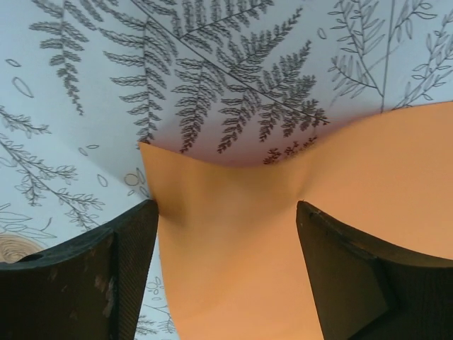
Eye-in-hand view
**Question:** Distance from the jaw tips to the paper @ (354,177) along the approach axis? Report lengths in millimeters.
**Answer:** Counting only the direction the gripper points, the paper @ (354,177) is ahead of the jaw tips by 17 mm.

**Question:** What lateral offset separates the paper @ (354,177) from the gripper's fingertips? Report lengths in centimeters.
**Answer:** In the left-right direction, the paper @ (354,177) is displaced from the claw by 7.3 cm right.

